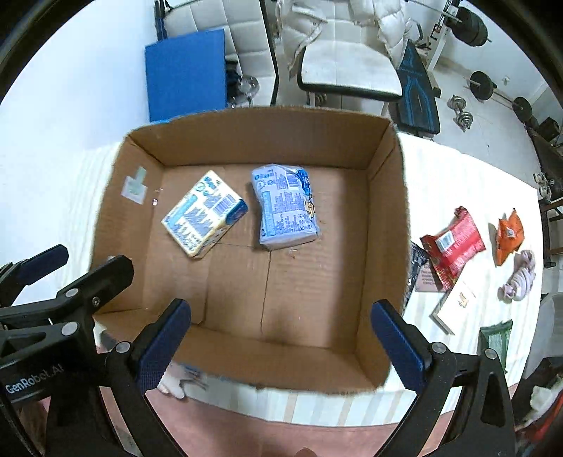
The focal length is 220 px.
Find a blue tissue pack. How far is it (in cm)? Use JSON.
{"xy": [285, 207], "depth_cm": 23.5}
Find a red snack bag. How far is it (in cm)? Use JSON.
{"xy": [452, 243], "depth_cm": 22.1}
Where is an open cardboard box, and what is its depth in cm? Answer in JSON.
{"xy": [384, 225], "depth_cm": 20.2}
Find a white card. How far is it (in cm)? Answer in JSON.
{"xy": [454, 306], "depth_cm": 23.1}
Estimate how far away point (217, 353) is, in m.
0.194
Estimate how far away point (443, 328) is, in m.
0.231
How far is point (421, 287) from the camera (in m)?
0.245
